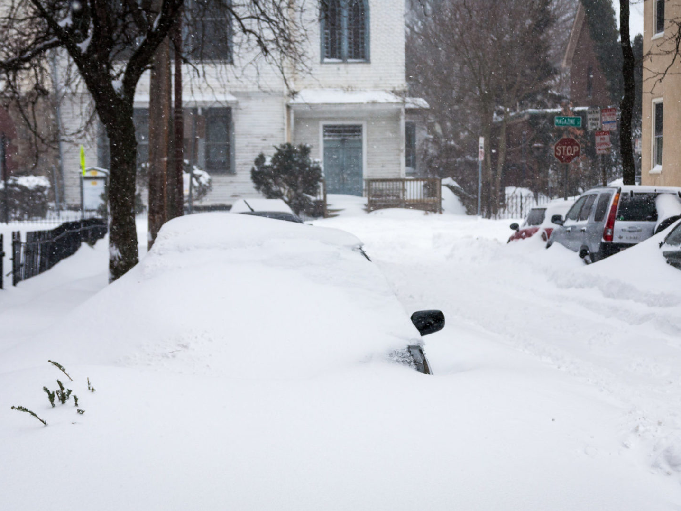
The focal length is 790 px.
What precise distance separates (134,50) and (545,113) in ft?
92.9

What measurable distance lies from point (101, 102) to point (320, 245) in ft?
25.6

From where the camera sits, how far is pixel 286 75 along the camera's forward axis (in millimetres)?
32959

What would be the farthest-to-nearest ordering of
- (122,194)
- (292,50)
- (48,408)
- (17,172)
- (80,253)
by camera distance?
1. (17,172)
2. (80,253)
3. (292,50)
4. (122,194)
5. (48,408)

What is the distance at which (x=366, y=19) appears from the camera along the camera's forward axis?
33.3 meters

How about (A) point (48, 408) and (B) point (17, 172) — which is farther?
(B) point (17, 172)

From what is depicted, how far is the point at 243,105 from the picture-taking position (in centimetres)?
3336

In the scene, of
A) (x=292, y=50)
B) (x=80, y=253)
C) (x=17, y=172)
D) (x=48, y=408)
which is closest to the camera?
(x=48, y=408)

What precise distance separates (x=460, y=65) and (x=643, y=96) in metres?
16.5

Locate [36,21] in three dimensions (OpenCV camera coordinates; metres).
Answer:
(-5.85, -4.51, 15.45)

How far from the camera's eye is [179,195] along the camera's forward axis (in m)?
16.9

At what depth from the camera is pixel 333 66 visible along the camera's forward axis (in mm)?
33428

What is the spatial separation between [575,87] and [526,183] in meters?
7.85

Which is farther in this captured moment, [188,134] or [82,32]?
[188,134]

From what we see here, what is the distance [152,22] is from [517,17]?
25.1m

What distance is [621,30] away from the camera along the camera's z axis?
17.5 meters

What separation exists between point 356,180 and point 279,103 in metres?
4.78

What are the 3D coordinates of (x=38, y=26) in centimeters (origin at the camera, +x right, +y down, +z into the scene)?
(-566, -431, 1507)

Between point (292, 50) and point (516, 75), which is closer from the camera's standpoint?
point (292, 50)

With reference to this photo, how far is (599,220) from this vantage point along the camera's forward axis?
45.7 ft

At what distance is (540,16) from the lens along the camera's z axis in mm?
35720

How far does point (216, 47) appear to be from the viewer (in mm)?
16456

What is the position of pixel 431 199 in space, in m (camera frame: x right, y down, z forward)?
(3.83, -2.34, 32.76)
